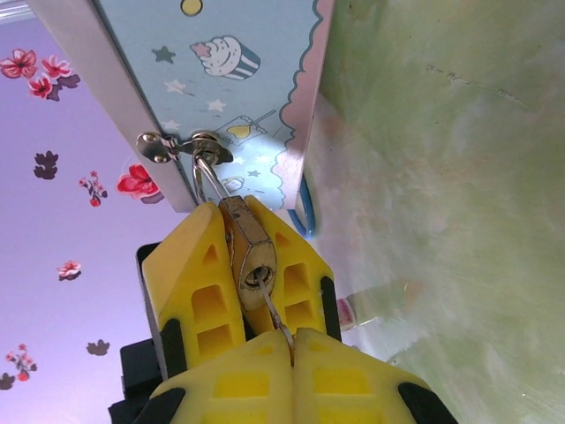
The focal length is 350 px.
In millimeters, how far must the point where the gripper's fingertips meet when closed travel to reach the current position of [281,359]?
20

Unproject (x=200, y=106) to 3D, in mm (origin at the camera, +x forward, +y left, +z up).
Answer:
(125, 31, 39)

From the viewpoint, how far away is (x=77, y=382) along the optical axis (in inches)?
26.15

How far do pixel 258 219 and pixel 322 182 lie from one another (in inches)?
7.21

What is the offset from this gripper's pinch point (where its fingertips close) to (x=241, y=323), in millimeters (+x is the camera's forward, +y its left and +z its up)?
(16, 16, 1)

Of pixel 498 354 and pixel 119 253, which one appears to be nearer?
pixel 498 354

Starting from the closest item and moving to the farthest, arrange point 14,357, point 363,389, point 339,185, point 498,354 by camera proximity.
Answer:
point 363,389
point 498,354
point 339,185
point 14,357

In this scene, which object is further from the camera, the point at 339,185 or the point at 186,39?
the point at 339,185

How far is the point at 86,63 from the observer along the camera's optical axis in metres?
0.100

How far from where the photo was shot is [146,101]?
119mm

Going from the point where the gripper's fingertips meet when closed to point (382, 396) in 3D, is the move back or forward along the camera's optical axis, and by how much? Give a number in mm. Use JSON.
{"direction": "back", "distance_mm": 33}

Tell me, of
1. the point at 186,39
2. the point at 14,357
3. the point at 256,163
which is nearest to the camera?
the point at 186,39

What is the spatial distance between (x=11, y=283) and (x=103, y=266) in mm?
170

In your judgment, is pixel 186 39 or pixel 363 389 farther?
pixel 186 39

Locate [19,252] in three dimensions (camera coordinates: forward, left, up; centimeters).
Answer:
(65.4, 51.0, -7.6)

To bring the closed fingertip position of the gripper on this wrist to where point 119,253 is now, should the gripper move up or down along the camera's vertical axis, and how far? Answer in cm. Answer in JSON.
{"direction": "down", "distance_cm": 4.6}

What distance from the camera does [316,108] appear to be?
0.805 ft

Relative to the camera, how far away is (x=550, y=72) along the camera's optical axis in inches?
3.13

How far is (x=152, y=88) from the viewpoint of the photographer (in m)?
0.113

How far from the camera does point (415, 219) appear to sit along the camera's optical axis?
0.522ft

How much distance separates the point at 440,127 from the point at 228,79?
0.077 meters

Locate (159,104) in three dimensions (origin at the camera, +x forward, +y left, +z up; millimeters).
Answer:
(121, 44, 38)

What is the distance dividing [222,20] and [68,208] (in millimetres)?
704

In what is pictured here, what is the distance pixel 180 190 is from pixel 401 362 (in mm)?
186

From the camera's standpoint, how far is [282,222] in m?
0.114

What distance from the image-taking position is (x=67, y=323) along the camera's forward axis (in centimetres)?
66.3

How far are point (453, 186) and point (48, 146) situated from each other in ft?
2.493
